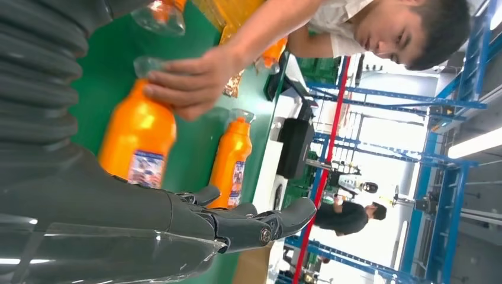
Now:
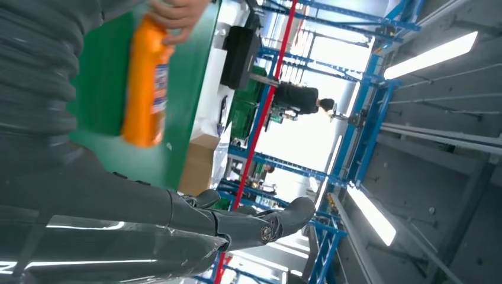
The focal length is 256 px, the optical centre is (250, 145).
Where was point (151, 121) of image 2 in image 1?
hidden
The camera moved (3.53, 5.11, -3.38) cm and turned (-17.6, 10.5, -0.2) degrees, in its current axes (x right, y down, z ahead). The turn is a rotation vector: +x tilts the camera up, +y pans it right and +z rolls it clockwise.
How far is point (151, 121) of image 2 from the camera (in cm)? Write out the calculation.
In image 1: hidden, so can't triangulate
Estimated depth ~ 53.2 cm
